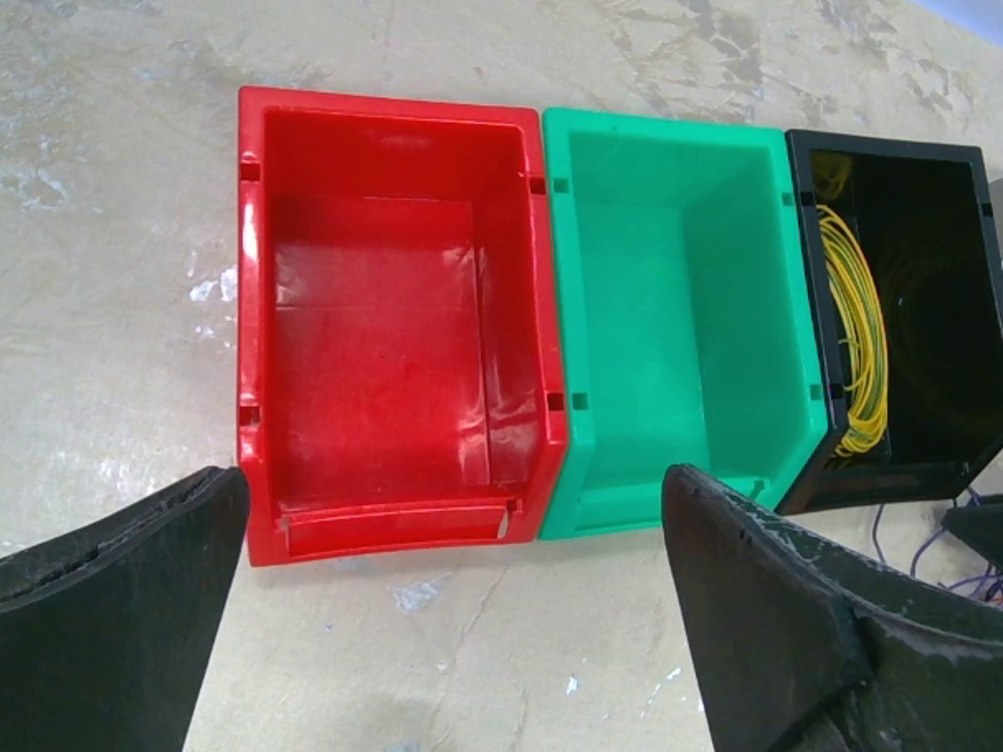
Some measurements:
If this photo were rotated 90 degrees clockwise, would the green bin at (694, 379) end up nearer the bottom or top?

Bottom

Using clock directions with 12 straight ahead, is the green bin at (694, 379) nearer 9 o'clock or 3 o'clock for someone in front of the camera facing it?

9 o'clock

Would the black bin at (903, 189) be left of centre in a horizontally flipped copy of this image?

Yes

